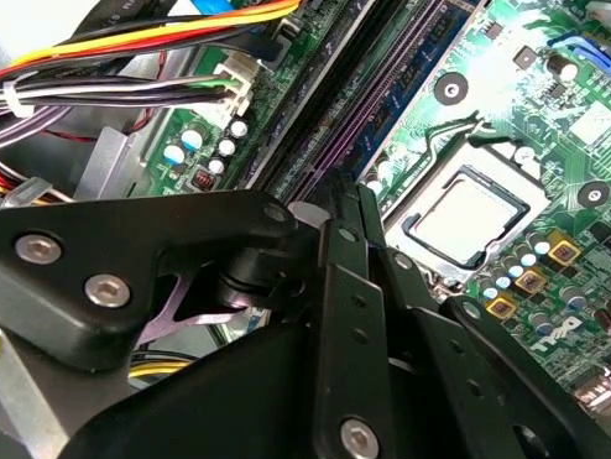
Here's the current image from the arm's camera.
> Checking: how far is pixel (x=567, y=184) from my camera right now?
Roughly 19.2 cm.
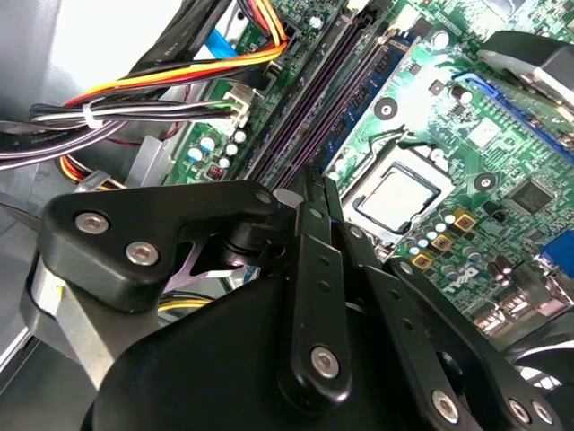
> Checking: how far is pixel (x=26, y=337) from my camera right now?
Roughly 17.4 cm.
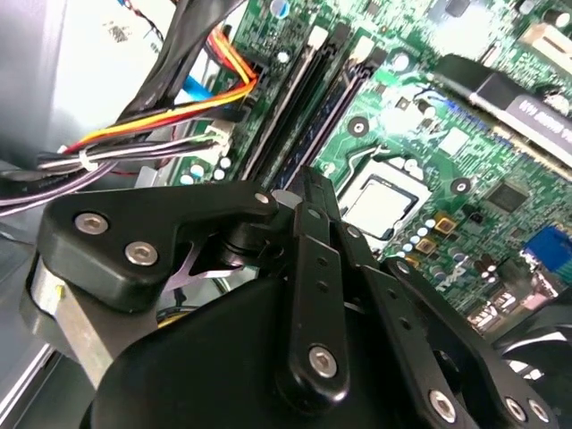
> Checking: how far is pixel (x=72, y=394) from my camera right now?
Roughly 23.1 cm.
